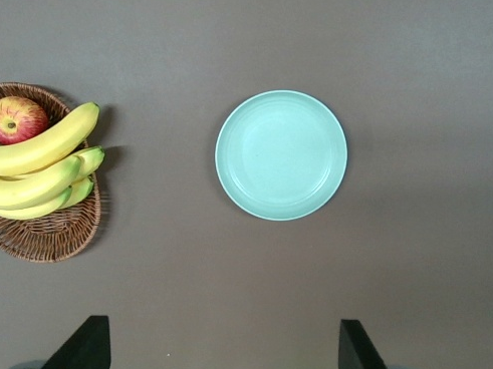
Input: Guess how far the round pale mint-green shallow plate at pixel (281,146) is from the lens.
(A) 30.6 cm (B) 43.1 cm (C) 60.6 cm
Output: (C)
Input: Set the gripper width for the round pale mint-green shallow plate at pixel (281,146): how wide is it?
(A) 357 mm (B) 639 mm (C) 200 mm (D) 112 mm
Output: (C)
